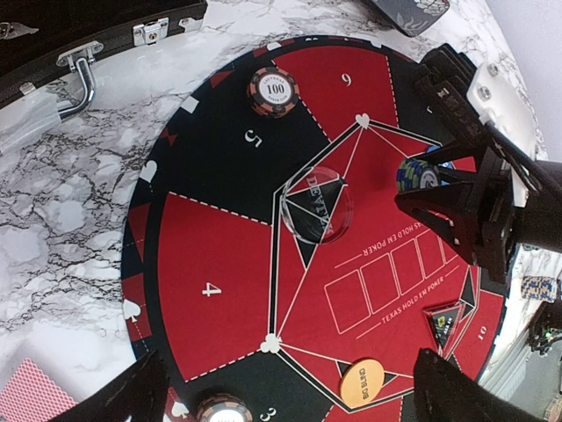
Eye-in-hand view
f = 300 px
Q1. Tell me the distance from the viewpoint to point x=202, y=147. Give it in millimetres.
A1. 203 mm

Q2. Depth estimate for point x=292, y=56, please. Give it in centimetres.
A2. 23.8 cm

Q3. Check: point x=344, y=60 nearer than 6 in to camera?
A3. No

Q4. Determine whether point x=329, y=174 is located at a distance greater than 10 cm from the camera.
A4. Yes

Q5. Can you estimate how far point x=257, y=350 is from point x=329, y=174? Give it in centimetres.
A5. 14.8 cm

